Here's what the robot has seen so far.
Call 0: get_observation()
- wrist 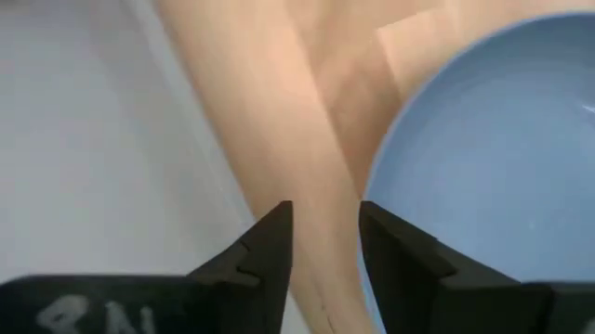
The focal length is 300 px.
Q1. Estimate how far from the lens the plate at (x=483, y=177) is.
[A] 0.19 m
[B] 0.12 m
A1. A

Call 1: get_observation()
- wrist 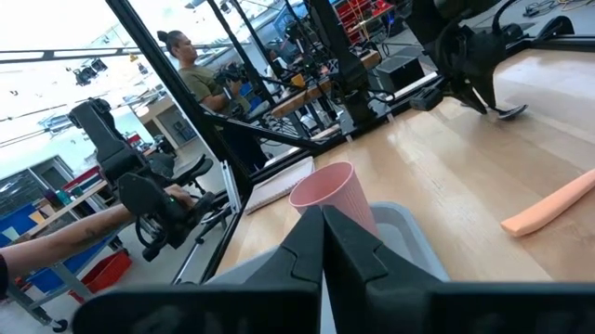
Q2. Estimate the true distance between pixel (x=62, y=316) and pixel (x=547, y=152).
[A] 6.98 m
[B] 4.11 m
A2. B

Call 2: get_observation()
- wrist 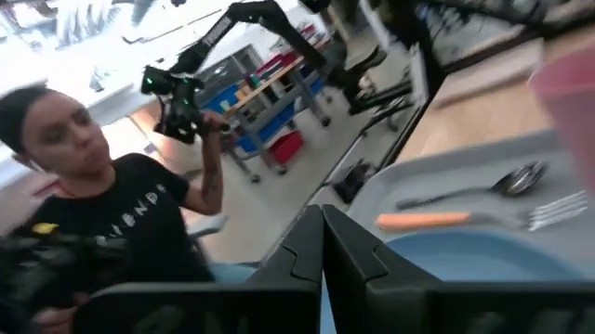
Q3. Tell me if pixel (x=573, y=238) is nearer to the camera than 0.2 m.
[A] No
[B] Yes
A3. A

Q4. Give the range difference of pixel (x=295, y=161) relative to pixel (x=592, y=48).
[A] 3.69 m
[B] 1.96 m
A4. A

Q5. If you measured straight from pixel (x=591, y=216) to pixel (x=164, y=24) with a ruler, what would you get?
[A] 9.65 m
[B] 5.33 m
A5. B

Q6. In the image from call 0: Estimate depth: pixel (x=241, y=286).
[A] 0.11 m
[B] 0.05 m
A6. B

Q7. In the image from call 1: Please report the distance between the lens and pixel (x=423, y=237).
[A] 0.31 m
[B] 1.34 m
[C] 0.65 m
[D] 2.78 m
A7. A

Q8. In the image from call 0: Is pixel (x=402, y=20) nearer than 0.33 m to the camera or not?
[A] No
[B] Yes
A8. B

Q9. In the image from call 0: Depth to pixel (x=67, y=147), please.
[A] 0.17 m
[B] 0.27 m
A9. A

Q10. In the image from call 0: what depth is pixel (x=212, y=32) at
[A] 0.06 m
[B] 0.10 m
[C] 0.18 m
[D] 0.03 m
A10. C

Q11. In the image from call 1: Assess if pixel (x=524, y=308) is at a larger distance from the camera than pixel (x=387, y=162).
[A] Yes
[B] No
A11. B

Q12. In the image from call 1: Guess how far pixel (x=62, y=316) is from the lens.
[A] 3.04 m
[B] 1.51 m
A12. A

